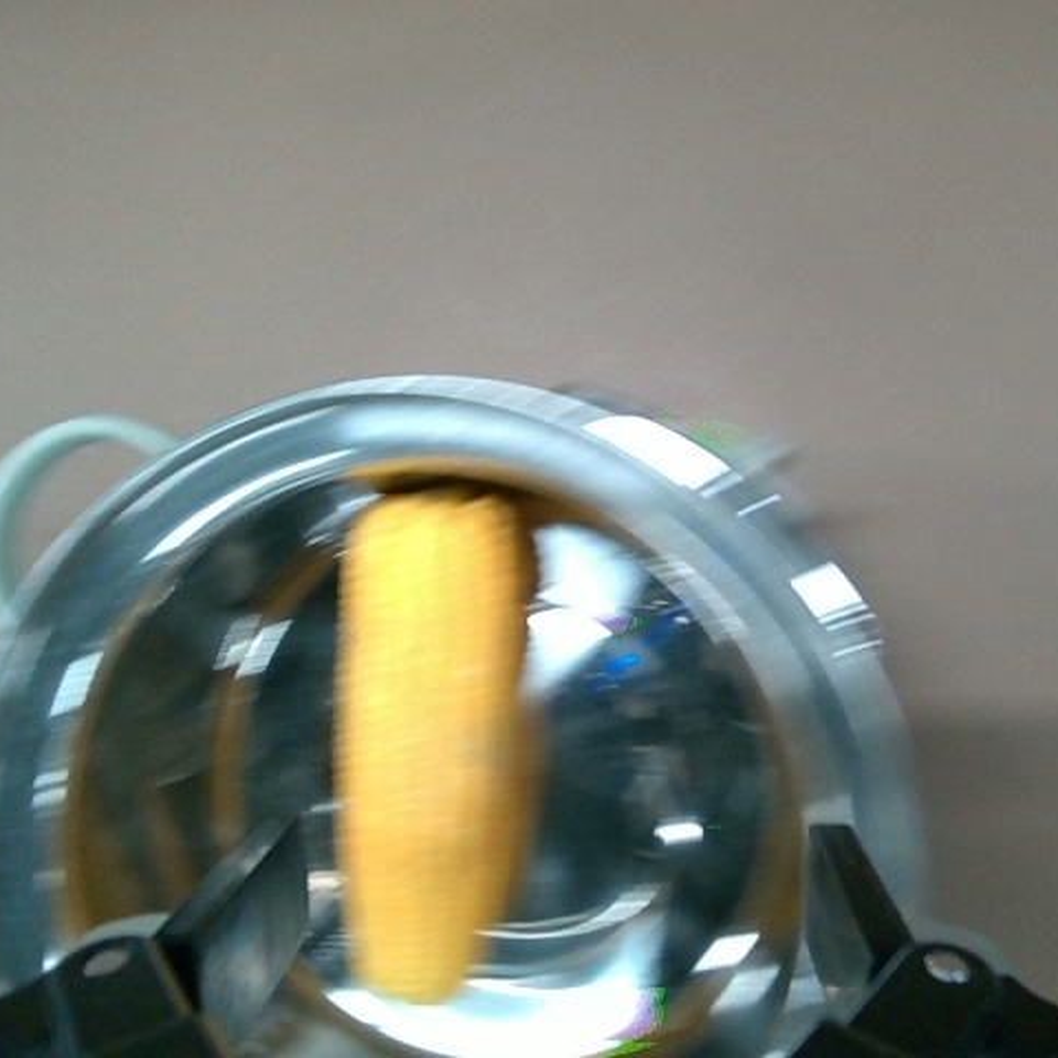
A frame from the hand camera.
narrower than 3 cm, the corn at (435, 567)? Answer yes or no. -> No
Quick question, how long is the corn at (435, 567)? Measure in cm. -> About 12.7 cm
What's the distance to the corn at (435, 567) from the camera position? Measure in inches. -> About 8.3 in
